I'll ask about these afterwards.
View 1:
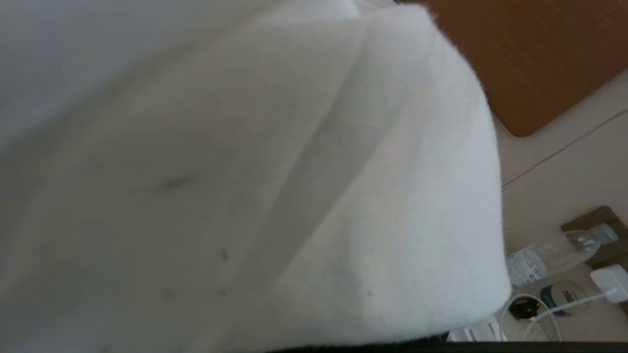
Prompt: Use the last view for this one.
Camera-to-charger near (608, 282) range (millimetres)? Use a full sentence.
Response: The distance from the camera to the charger near (608, 282) is 628 millimetres.

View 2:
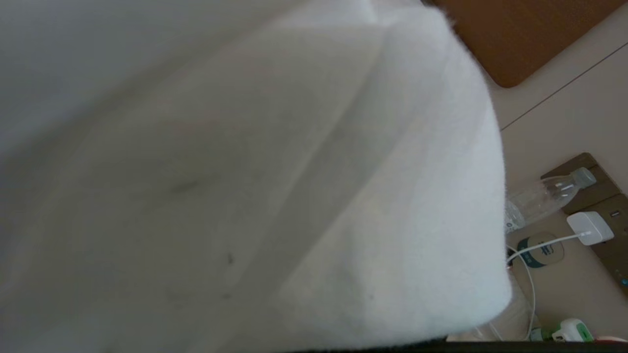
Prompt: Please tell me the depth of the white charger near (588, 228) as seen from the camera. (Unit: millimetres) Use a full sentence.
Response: Along the camera's viewing axis, the white charger near (588, 228) is 622 millimetres out.

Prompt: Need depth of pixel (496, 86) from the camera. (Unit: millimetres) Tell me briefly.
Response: The distance from the camera to pixel (496, 86) is 770 millimetres.

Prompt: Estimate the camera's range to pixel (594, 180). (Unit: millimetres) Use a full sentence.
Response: Relative to the camera, pixel (594, 180) sits at a depth of 625 millimetres.

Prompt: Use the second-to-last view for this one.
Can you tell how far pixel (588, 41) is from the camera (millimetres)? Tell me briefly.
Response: The depth of pixel (588, 41) is 634 millimetres.

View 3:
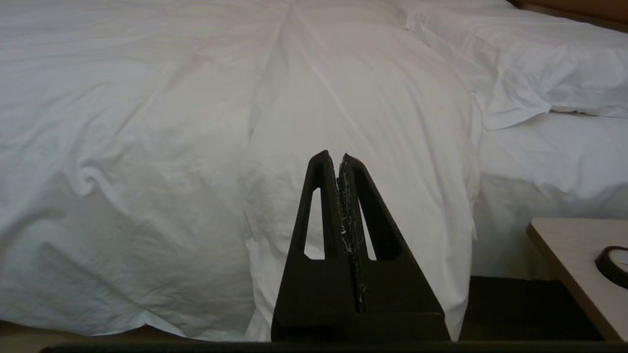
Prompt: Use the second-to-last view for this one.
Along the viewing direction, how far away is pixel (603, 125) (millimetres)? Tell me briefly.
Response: In camera coordinates, pixel (603, 125) has a depth of 645 millimetres.

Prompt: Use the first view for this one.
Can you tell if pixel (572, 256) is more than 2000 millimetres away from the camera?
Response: no

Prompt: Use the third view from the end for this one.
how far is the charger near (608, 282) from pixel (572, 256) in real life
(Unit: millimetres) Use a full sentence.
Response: The 3D distance between pixel (572, 256) and the charger near (608, 282) comes to 74 millimetres.

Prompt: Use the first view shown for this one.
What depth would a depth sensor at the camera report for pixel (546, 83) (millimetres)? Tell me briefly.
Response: The camera depth at pixel (546, 83) is 699 millimetres.

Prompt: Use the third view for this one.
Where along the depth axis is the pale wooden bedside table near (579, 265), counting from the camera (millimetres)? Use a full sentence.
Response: The pale wooden bedside table near (579, 265) has a depth from the camera of 398 millimetres.

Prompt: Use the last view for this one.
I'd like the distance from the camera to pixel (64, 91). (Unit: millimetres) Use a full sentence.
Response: Relative to the camera, pixel (64, 91) sits at a depth of 519 millimetres.

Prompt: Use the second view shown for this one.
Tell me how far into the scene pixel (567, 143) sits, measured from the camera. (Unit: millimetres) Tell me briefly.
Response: Along the camera's viewing axis, pixel (567, 143) is 691 millimetres out.

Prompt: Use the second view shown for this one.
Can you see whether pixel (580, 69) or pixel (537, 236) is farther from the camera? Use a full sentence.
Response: Between pixel (580, 69) and pixel (537, 236), the more distant from the lens is pixel (537, 236).

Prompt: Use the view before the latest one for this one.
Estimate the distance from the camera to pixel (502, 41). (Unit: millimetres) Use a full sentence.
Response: From where the picture was taken, pixel (502, 41) is about 720 millimetres away.

